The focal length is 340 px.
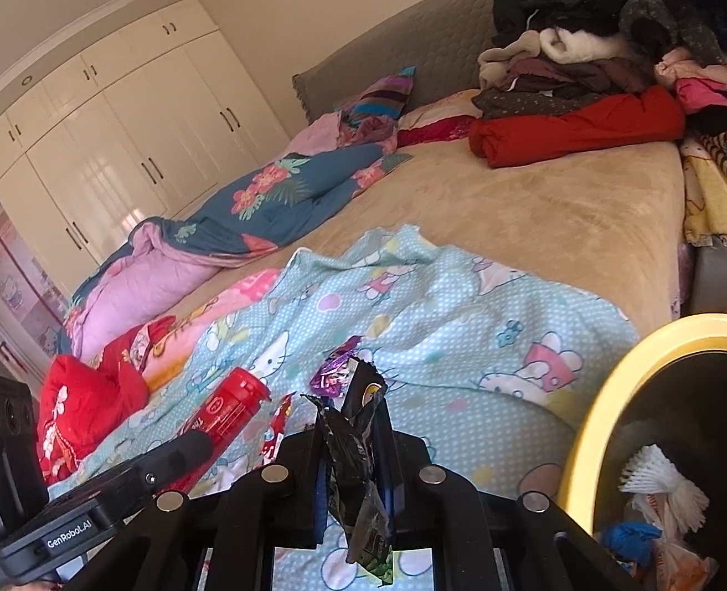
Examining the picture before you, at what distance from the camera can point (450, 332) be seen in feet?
1.08

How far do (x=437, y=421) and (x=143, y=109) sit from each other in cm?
308.5

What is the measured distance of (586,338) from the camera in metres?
0.24

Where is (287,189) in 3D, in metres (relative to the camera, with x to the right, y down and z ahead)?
(-0.218, -0.310, 0.935)

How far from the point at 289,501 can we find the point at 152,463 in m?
0.11

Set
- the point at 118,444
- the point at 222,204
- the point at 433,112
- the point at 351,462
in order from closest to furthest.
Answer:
the point at 351,462 → the point at 118,444 → the point at 222,204 → the point at 433,112

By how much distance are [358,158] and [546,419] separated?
39.33 inches

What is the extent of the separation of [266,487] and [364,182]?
1.00 metres

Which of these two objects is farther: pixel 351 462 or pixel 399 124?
pixel 399 124

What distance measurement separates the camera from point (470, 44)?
1075 millimetres

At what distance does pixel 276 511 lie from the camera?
2.59 inches

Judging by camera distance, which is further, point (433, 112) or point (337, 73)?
point (337, 73)

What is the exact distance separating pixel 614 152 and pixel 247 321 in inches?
29.69

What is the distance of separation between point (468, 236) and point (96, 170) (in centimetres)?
282.9

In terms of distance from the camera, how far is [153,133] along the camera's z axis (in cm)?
216.6

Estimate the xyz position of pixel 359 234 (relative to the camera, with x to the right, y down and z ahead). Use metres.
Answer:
(-0.008, -0.132, 0.722)

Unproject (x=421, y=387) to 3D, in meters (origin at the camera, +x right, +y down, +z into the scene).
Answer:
(0.054, 0.085, 0.303)

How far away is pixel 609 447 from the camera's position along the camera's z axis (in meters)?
0.16

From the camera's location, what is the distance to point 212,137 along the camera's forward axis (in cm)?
248.3

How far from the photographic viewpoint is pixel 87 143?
1.83m

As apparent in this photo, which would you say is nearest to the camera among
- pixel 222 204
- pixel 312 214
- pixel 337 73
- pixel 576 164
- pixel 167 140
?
pixel 576 164

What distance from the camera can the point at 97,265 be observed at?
6.845 ft
